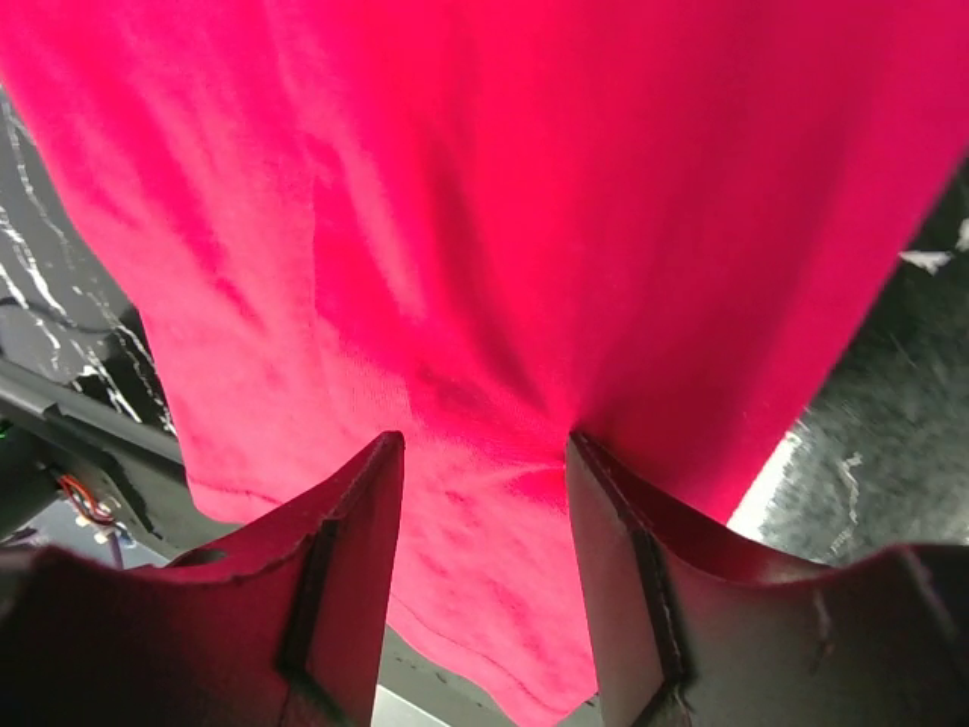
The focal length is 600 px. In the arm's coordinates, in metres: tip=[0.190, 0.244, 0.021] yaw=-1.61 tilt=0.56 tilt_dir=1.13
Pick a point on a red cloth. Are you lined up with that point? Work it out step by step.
Red cloth: at (482, 227)
Where the gripper would land: (492, 435)
Gap right in the image ≈ -0.006 m
Gap up in the image ≈ 0.053 m
Image right, in the arm's axes = (cos(yaw), sin(yaw)) = (cos(-1.61), sin(-1.61)) = (-0.039, -0.999)
Image up, in the arm's axes = (-sin(yaw), cos(yaw)) = (0.999, -0.039)
Move = gap right * image right + gap up * image up = -0.006 * (-0.039, -0.999) + 0.053 * (0.999, -0.039) = (0.053, 0.004) m
Target = tip + move = (0.190, 0.244) + (0.053, 0.004) = (0.243, 0.248) m
Length of the move = sqrt(0.053^2 + 0.004^2) = 0.053 m
Lined up (within 0.02 m)? 0.053 >= 0.02, so no
